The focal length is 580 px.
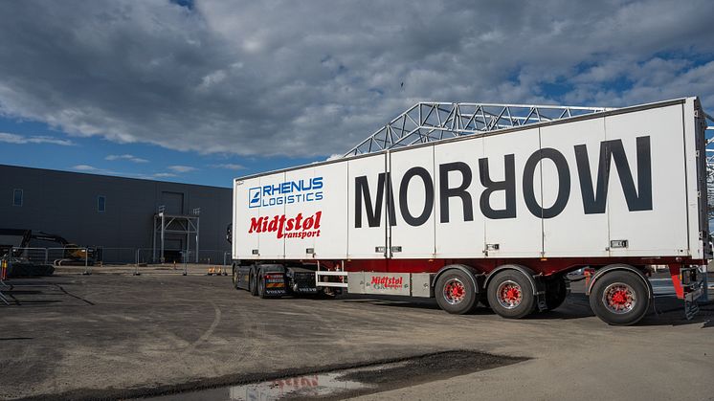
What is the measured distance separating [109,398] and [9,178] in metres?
53.6

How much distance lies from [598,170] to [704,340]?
3970 mm

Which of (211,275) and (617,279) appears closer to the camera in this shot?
(617,279)

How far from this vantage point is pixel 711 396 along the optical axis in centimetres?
613

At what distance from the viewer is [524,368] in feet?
25.2

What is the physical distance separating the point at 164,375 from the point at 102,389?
874 millimetres

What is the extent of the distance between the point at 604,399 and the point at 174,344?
6.60 meters

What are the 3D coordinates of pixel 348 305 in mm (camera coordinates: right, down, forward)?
(-241, 3117, 17094)

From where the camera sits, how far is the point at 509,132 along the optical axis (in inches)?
544

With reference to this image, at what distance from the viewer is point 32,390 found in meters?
6.39

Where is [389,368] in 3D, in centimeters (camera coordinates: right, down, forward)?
(44, 230, 788)

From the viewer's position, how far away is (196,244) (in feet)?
200

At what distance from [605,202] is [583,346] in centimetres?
399

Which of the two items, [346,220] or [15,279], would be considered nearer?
[346,220]

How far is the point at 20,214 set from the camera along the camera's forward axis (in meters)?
52.2

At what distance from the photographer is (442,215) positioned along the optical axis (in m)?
14.8

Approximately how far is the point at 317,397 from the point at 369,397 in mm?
582

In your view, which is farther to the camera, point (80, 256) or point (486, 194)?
point (80, 256)

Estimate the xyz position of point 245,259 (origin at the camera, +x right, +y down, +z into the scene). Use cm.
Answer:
(-421, 224, 2181)

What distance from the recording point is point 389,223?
52.4 ft

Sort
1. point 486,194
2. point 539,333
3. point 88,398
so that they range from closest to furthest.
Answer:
point 88,398, point 539,333, point 486,194

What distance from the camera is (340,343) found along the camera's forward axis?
388 inches

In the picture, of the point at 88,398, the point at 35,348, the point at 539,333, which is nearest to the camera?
the point at 88,398
